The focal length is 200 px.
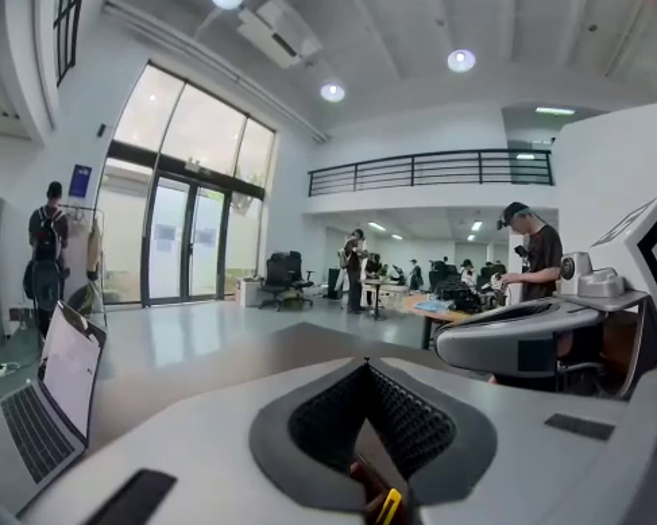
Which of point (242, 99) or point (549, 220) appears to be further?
point (242, 99)

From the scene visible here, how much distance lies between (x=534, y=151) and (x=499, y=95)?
60.39 inches

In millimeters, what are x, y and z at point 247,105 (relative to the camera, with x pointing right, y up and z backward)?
(-1848, 3312, -3676)

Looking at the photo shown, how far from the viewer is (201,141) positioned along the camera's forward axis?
3233 mm

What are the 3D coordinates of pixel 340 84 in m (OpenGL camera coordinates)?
(0.138, 4.343, -4.020)

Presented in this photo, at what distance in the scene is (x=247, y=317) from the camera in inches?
126.59

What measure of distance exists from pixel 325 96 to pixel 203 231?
3766 millimetres

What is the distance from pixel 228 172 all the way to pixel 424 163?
13.274 ft

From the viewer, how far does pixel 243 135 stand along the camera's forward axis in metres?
3.969

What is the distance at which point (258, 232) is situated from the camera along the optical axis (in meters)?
4.723

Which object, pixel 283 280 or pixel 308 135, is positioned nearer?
pixel 283 280

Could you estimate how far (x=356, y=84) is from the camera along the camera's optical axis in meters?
3.973

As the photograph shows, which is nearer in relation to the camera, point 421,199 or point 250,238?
point 421,199

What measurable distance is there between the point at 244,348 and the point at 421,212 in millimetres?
4277

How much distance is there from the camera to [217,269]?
395.9 cm

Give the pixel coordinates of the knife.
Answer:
(391,509)

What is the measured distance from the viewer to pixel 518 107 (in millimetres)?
2568

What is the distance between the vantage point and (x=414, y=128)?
383.1 cm
